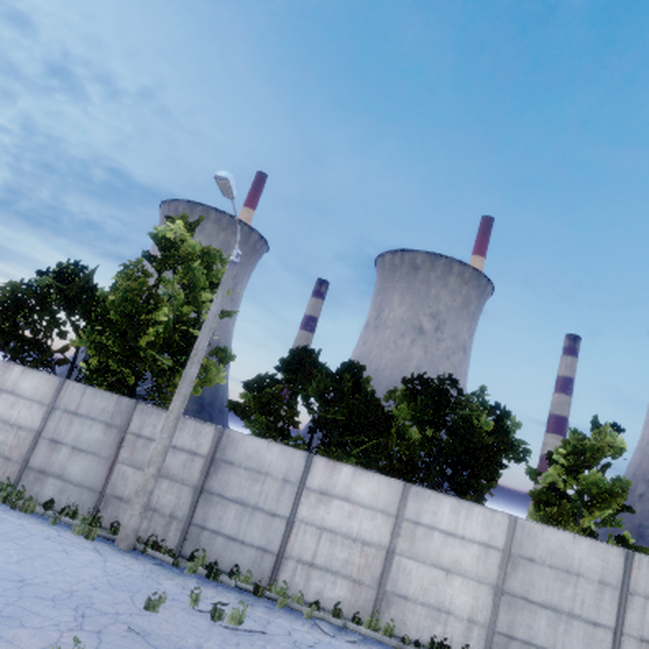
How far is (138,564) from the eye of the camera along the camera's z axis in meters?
13.7

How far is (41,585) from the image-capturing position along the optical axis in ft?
34.9

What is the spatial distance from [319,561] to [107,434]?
25.1ft

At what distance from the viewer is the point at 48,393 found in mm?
17863

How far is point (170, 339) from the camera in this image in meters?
19.1

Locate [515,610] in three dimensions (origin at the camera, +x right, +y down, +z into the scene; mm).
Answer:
(4870, 7248, 13169)

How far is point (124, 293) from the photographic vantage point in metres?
19.4

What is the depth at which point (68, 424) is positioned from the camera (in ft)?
57.1

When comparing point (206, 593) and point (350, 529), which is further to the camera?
point (350, 529)

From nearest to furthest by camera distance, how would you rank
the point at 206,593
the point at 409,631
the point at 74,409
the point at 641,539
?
the point at 206,593 < the point at 409,631 < the point at 74,409 < the point at 641,539

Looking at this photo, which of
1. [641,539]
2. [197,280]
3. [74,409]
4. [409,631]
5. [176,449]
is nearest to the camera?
[409,631]

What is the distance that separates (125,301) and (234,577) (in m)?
9.30

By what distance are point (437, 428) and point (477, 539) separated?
235 inches

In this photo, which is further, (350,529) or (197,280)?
(197,280)

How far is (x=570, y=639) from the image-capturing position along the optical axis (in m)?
12.7

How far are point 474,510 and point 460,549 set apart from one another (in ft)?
3.50

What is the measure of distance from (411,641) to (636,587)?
5.79 metres

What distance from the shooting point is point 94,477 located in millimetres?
16684

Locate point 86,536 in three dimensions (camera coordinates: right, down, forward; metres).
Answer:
(-6.19, 5.58, 14.51)

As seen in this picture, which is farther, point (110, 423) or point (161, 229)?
point (161, 229)

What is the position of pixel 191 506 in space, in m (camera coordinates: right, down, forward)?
(-3.76, 5.26, 15.64)

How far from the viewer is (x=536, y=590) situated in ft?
43.2

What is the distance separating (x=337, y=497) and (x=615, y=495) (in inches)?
387
